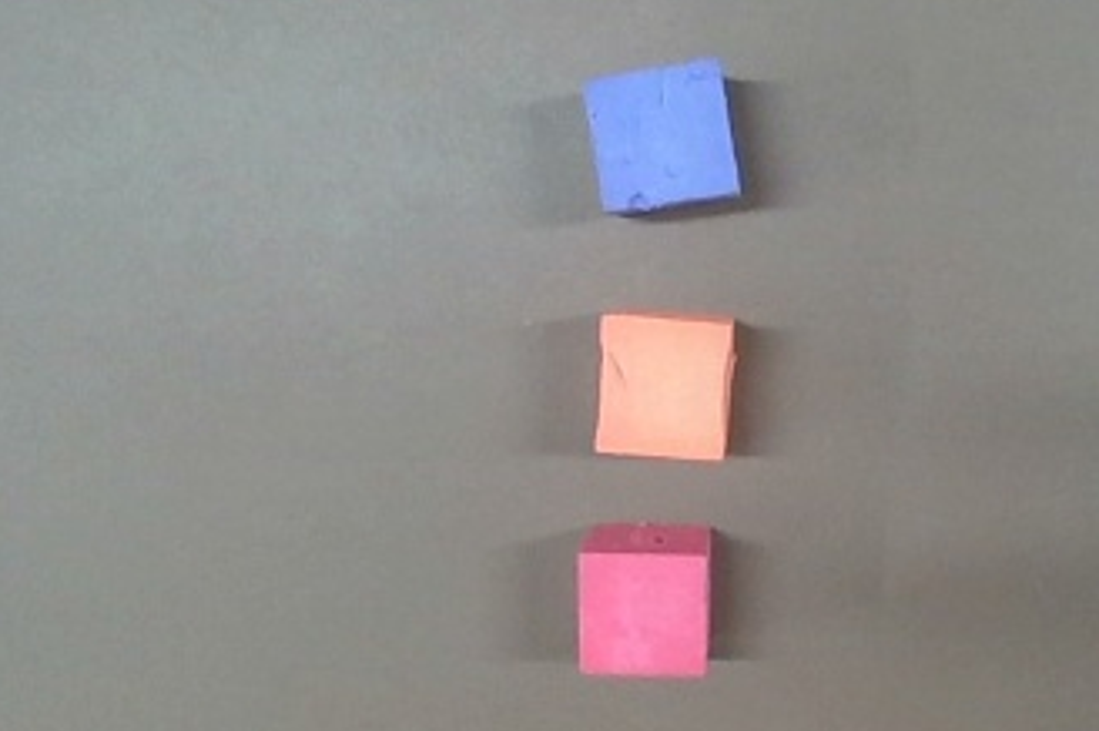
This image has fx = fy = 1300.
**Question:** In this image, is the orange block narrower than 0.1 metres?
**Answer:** Yes.

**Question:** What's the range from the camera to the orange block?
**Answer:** 0.597 metres.

